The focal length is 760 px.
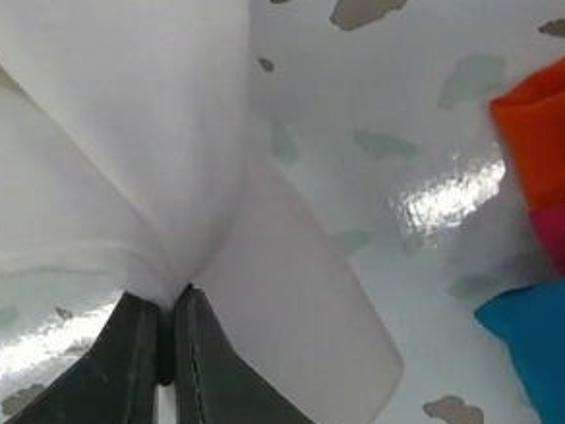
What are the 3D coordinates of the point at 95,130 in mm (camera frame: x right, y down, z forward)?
(-46, -20, 181)

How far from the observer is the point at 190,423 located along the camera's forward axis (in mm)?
83

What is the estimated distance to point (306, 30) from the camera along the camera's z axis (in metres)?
0.219

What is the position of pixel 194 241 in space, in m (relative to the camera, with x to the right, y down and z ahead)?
(-0.020, 0.007, 0.171)

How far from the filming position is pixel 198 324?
11.9cm

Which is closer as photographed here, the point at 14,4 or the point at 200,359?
the point at 200,359

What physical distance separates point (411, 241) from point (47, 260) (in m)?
0.108

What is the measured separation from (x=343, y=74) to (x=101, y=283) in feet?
0.328

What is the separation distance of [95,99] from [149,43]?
1.9 centimetres

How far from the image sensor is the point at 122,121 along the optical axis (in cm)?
17.8

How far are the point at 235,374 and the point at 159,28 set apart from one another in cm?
10.7

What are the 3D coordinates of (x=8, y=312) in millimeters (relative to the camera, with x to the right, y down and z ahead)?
(-92, 34, 246)

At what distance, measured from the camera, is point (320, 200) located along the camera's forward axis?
23.1 centimetres

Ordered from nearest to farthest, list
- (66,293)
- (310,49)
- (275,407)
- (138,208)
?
(275,407), (138,208), (310,49), (66,293)

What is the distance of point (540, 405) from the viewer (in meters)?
0.209

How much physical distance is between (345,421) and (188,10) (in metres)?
0.126

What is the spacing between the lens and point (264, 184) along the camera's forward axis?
22.2cm

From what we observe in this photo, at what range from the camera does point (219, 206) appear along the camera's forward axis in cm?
17.6

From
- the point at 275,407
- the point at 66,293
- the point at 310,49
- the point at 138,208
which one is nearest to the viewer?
the point at 275,407

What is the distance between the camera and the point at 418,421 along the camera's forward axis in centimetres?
24.7

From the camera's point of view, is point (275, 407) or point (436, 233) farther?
point (436, 233)

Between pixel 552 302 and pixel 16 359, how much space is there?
0.549 feet

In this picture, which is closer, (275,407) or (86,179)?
(275,407)
